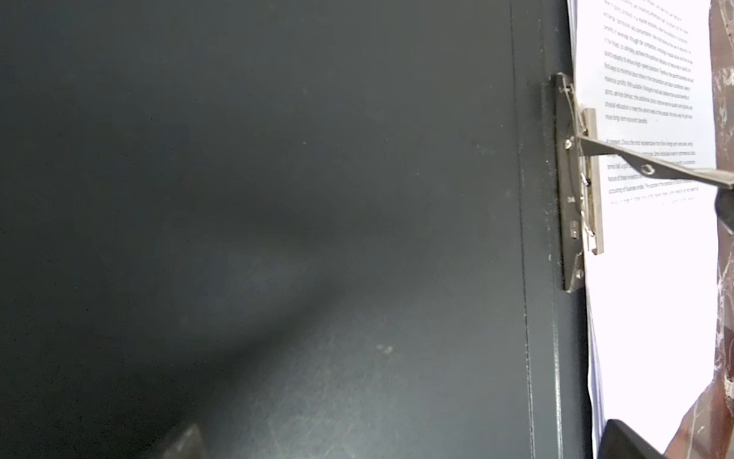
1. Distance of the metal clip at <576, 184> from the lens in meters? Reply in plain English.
The camera's distance to the metal clip at <576, 184> comes out to 0.192 metres.
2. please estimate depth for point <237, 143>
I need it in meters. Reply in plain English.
The z-distance from the camera to point <237, 143> is 0.105 metres.
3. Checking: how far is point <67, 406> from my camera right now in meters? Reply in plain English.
The camera is separated from point <67, 406> by 0.088 metres.
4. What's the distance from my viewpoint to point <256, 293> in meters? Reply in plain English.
From the viewpoint of this photo, point <256, 293> is 0.109 metres away.
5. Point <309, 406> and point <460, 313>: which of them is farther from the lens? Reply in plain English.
Comparing point <309, 406> with point <460, 313>, the object at greater depth is point <460, 313>.
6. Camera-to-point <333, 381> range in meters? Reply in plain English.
The range from the camera to point <333, 381> is 0.122 metres.
